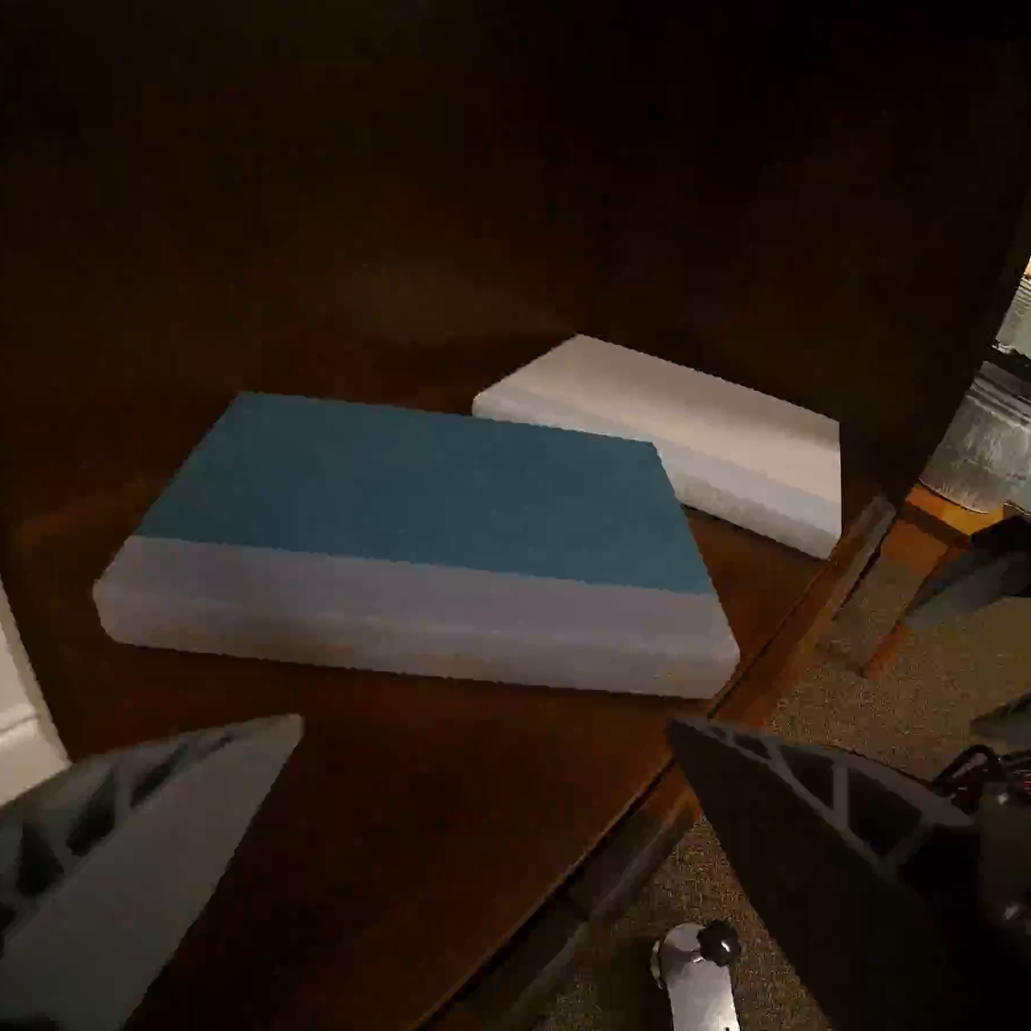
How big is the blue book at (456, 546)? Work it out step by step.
True span ≈ 24.0 cm
Edge pixels: (147, 512), (708, 575)
Span in the image = √((708 − 147)² + (575 − 512)²) = 565 px
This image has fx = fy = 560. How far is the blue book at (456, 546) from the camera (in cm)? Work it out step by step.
Distance from the camera = focal length × true span ÷ span in the image = 560 × 24.0 ÷ 565 = 23.8 cm
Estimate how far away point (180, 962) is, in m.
0.133
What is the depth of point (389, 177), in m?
0.296
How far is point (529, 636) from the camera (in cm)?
20.4
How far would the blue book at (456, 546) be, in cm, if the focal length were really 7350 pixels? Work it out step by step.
Distance from the camera = focal length × true span ÷ span in the image = 7350 × 24.0 ÷ 565 = 312.2 cm
